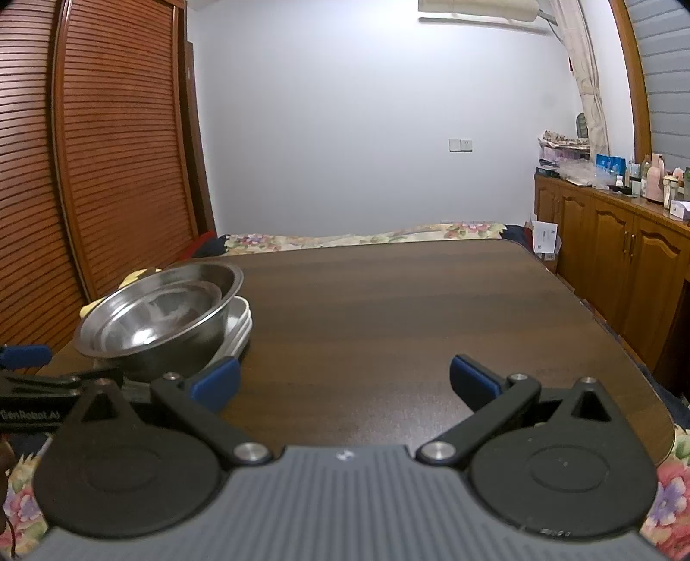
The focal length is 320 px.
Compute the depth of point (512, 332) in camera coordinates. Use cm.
It's about 28 centimeters away.
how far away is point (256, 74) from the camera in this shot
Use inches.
It's roughly 77 inches from the lens.
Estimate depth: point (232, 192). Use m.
Its depth is about 2.36 meters.
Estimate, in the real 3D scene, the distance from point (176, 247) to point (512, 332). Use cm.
Close to 138 centimeters.
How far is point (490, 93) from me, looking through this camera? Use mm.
Roughly 1817 millimeters.
